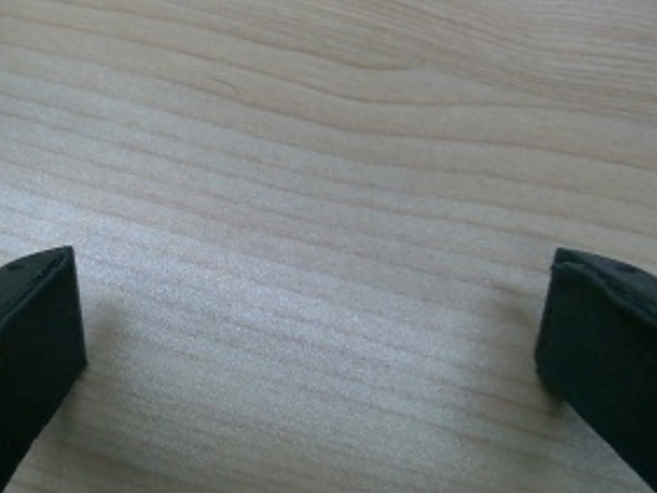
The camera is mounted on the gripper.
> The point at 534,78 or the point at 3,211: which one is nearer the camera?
The point at 3,211.
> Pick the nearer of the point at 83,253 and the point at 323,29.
The point at 83,253.
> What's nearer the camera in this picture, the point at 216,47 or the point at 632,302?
The point at 632,302.
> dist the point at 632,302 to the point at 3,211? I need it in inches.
4.5 inches.
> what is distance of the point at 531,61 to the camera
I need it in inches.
5.1 inches.
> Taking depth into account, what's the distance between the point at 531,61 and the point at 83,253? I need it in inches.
4.5 inches.
